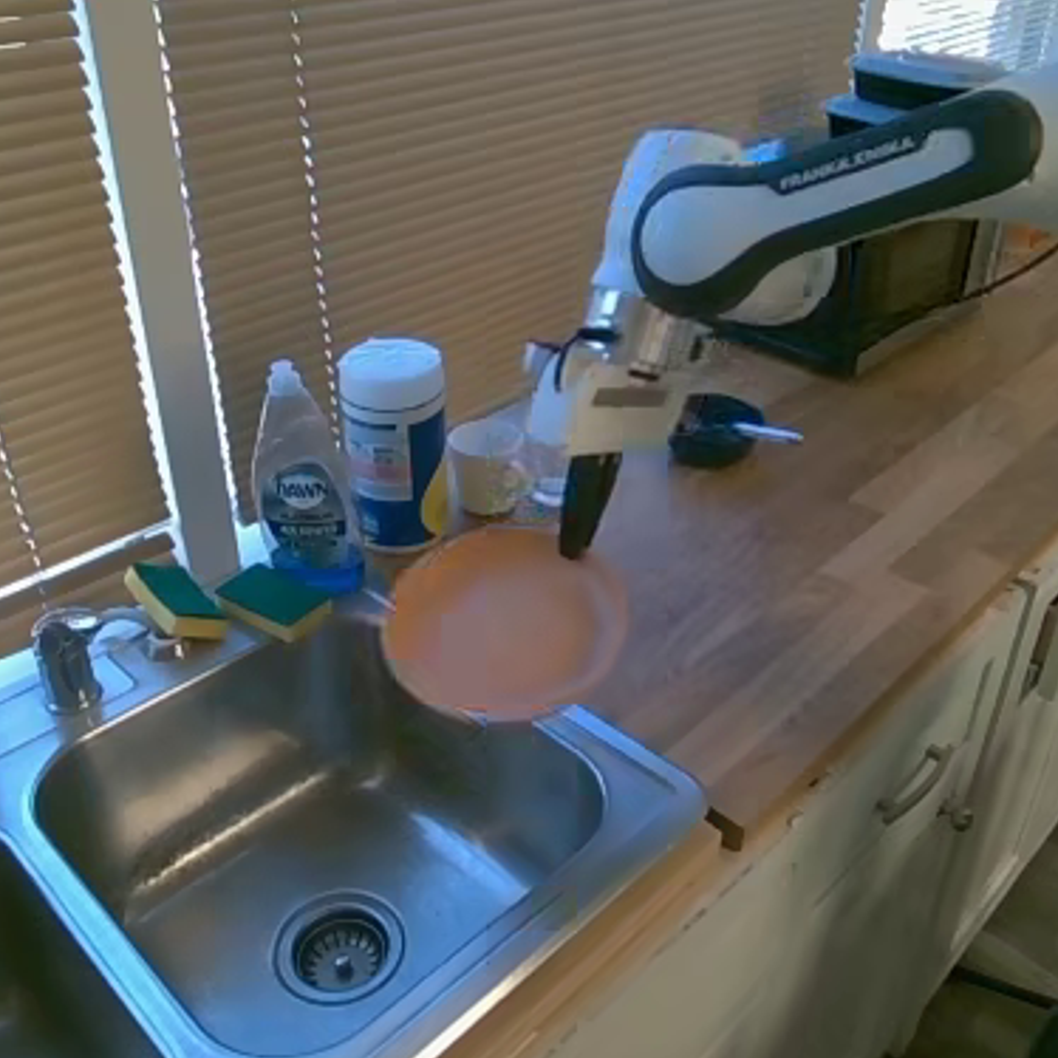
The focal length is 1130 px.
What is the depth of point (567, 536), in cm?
95.9
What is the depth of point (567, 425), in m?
0.848
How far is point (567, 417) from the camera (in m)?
0.847
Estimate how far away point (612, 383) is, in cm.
88.5
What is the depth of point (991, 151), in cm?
65.7
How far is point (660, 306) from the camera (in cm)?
78.2
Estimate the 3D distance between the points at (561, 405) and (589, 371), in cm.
3.3
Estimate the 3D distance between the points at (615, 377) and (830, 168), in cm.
24.0
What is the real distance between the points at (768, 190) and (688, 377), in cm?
27.3
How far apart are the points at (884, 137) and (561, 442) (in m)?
0.307
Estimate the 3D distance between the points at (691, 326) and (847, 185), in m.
0.217
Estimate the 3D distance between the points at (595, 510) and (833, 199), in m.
0.343
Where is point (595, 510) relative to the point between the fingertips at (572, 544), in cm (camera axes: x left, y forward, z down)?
-1.8, -1.5, -2.9
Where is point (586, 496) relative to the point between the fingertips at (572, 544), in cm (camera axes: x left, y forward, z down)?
-0.9, -2.9, -4.1
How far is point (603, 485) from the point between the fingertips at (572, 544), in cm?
6.0
